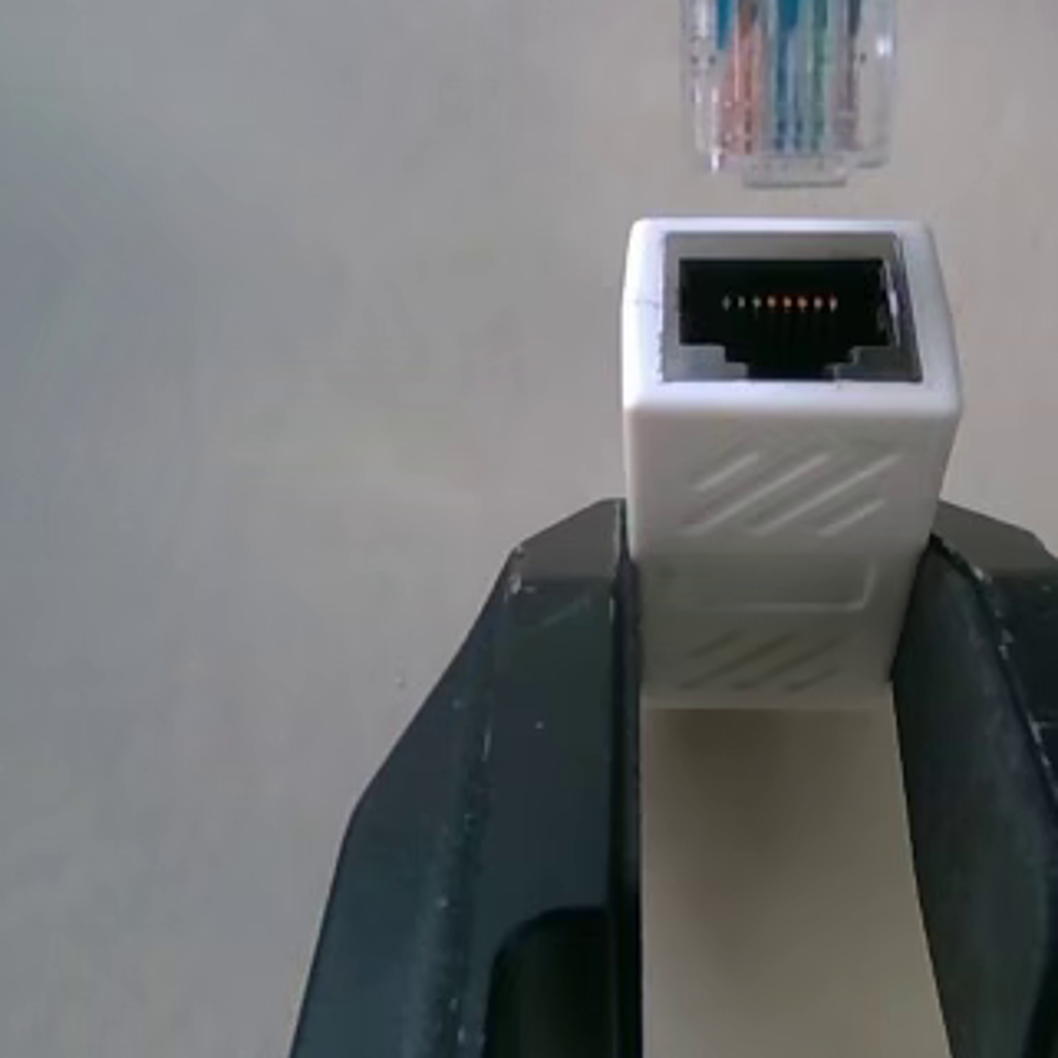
What is the distance between the camera and the white coupler? (in cm)
=> I'd say 8.3 cm.
Along its longest axis, how long is the white coupler? (in cm)
=> I'd put the white coupler at 3.6 cm.
Before the grasp: does the white coupler fit within a 5 cm grip aperture? Write 1 for yes and 0 for no.
=> 1
